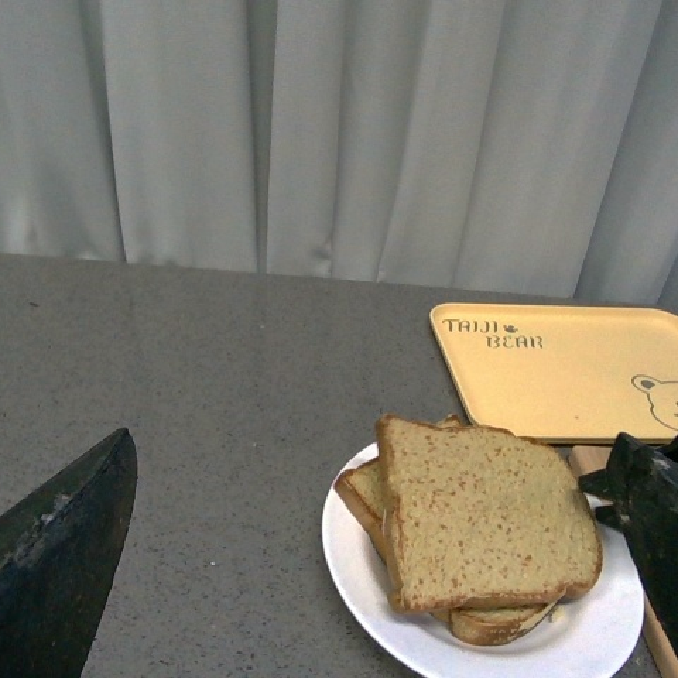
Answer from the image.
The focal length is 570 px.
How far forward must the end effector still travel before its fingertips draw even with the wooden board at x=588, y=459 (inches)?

Roughly 10.8 inches.

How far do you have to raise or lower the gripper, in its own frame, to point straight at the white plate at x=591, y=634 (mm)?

238 millimetres down.

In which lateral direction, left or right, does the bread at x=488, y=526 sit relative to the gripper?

Right.

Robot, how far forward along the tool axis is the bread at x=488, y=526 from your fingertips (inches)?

Roughly 6.3 inches.

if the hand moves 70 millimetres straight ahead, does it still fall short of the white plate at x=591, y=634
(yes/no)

Yes.

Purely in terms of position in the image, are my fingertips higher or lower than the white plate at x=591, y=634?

Higher.

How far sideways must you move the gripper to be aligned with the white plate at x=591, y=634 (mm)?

149 millimetres right.

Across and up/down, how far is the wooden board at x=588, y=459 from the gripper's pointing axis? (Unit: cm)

21.5 centimetres right, 24.5 centimetres down.

